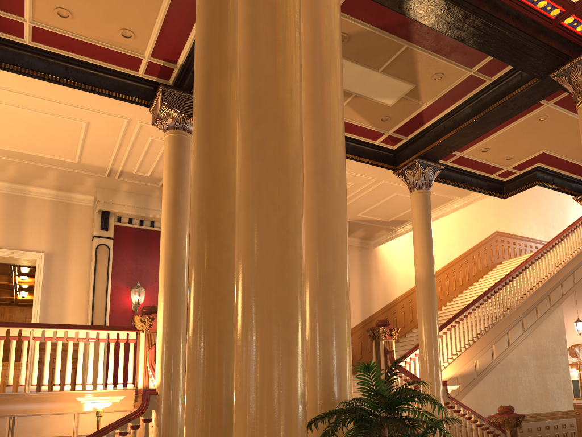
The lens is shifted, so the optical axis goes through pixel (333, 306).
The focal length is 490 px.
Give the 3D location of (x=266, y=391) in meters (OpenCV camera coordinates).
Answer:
(-0.28, 0.38, 2.22)

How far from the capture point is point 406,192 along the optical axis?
11031mm

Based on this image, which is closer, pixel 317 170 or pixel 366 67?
pixel 317 170

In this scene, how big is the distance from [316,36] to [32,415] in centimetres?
558

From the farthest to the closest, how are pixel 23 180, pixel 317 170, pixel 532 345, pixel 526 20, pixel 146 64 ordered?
pixel 532 345 > pixel 23 180 > pixel 146 64 > pixel 526 20 > pixel 317 170

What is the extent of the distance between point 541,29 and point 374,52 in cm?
200

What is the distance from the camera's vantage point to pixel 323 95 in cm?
373

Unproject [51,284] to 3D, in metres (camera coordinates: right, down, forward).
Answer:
(-5.64, -0.45, 10.00)

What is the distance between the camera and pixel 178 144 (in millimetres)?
6426

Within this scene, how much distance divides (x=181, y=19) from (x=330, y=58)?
2863mm

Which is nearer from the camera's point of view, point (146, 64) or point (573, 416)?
point (146, 64)

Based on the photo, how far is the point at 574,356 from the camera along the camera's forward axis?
17384 mm

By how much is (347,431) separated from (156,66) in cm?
570

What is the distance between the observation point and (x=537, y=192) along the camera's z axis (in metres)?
19.3

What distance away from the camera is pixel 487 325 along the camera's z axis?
38.4 feet

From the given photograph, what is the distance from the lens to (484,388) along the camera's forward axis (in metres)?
10.6

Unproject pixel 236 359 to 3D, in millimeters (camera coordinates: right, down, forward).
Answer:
(-434, 247, 2322)

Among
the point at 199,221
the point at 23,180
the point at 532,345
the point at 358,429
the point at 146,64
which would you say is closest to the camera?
the point at 358,429

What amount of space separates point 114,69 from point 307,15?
12.2ft

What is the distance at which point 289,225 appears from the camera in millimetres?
2398

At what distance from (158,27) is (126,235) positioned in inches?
228

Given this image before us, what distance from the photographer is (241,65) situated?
257cm
